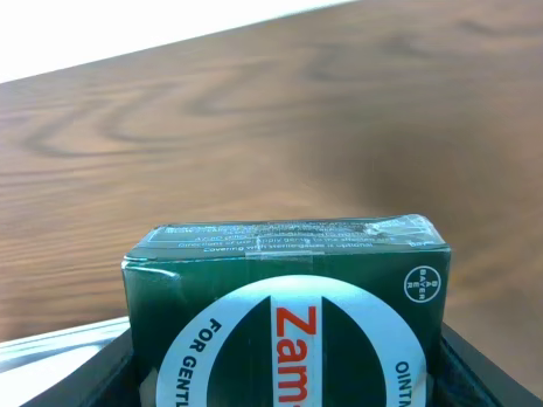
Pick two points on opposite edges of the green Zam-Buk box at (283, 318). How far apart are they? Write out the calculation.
Real size ≈ 6.1 cm
Edge pixels: (131, 318), (441, 318)
Apparent size = 441 - 131 = 310 px
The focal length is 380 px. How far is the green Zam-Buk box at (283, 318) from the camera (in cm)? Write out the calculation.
Distance = focal length · real size / apparent size = 380 · 6.1 / 310 = 7.5 cm
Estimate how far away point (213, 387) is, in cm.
7.5
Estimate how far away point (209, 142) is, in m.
0.397
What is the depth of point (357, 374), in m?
0.076
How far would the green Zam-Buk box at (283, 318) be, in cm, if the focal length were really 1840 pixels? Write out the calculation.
Distance = focal length · real size / apparent size = 1840 · 6.1 / 310 = 36.2 cm
